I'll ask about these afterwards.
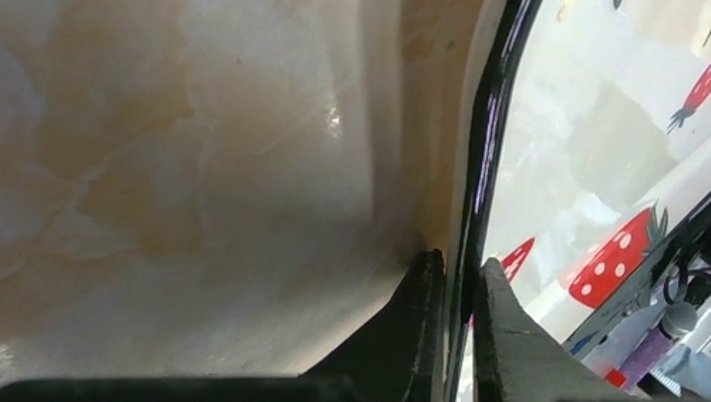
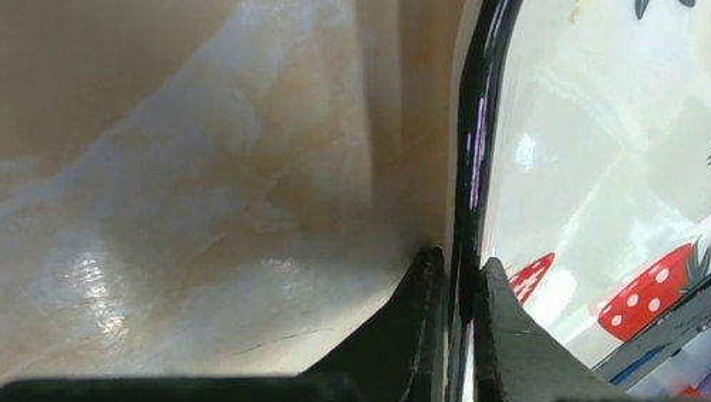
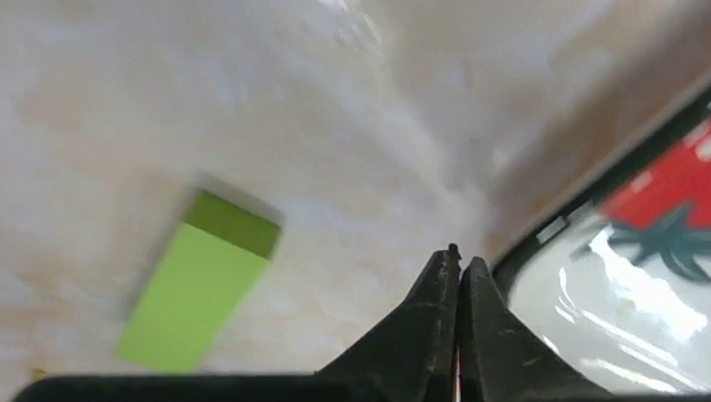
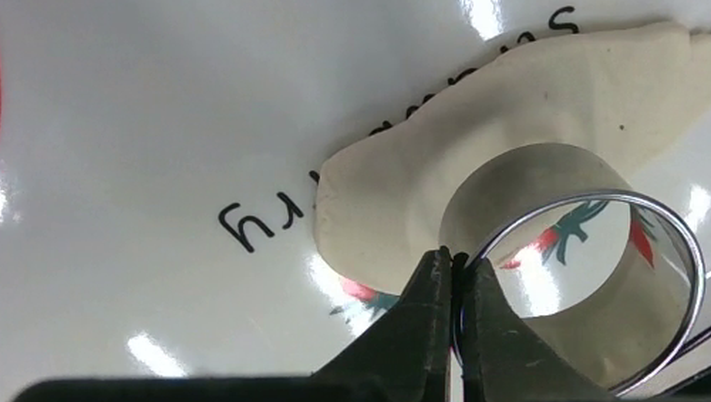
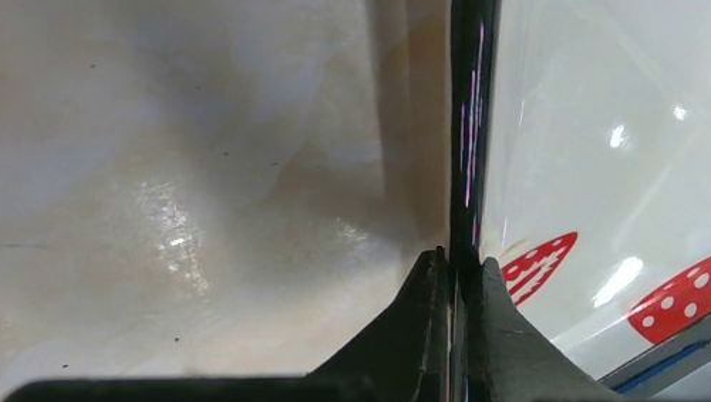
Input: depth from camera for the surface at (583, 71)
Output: ~12.5 cm
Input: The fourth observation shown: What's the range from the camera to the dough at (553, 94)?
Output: ~16.1 cm
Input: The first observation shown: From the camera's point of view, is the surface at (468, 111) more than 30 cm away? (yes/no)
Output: no
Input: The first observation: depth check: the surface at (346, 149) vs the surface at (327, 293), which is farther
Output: the surface at (327, 293)
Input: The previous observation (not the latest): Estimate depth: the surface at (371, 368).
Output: ~8.2 cm
